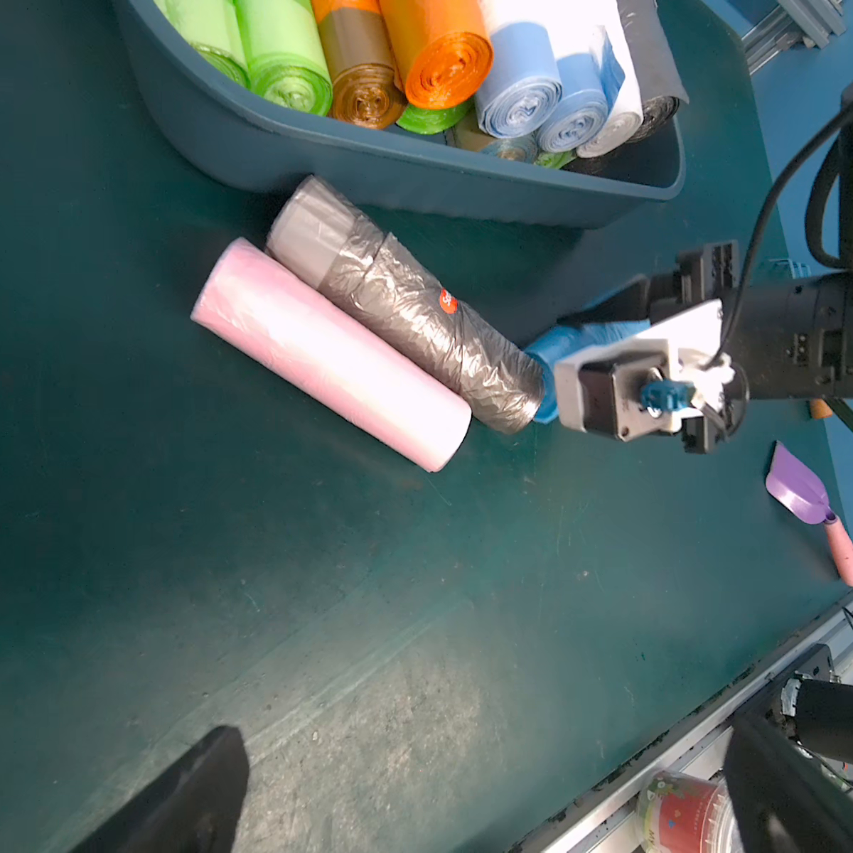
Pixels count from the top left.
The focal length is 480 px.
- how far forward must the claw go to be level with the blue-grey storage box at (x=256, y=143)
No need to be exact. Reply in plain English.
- Something like 16 centimeters.
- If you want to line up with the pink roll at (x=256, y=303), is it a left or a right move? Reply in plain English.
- It's left for the pink roll at (x=256, y=303).
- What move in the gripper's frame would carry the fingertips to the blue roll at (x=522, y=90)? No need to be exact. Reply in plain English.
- Move 2 centimeters right, 14 centimeters up and 24 centimeters forward.
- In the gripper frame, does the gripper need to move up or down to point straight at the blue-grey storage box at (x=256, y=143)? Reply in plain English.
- Go up.
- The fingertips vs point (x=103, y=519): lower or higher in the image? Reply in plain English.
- The fingertips are lower in the image.
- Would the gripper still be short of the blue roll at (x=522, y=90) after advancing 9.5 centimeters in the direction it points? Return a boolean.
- true
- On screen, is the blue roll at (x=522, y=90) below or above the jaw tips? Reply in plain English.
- The blue roll at (x=522, y=90) appears above the jaw tips in the photo.
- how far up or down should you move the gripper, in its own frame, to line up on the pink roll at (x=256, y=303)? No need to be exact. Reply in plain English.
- Move the gripper 5 centimeters up.
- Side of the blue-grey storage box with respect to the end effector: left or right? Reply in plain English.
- It's left for the blue-grey storage box.
